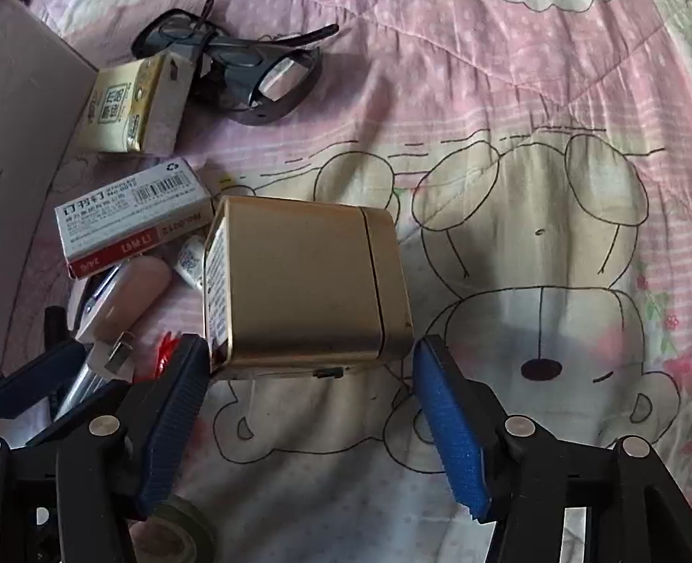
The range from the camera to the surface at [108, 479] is 6.2 cm.
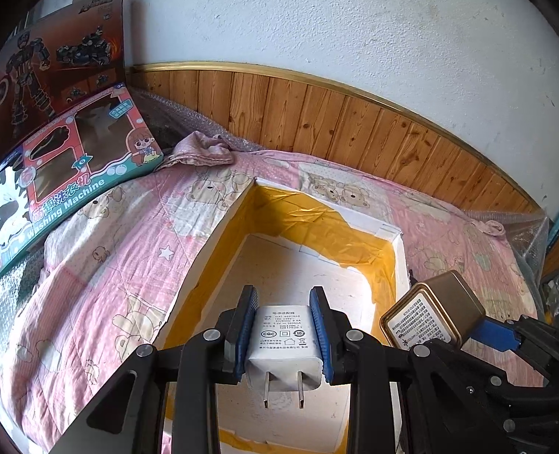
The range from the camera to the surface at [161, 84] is 46.7 cm.
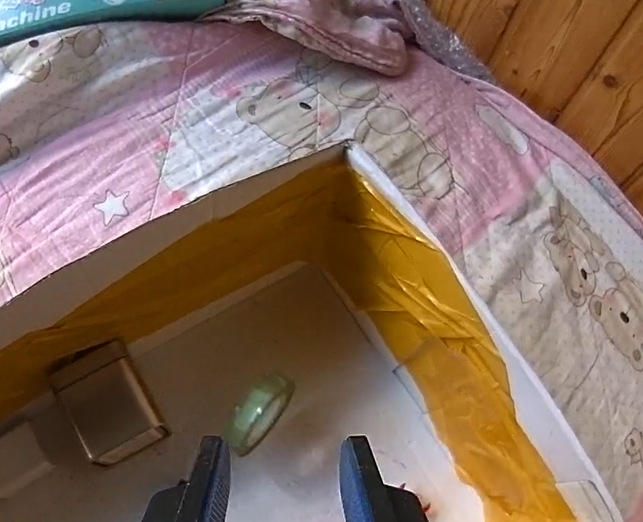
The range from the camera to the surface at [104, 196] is 32.2 cm.
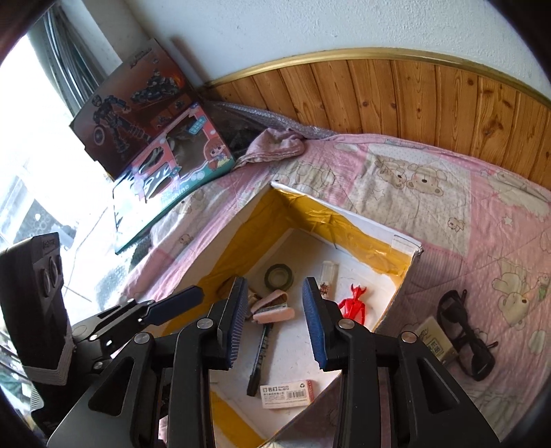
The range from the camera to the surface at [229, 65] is 47.8 cm.
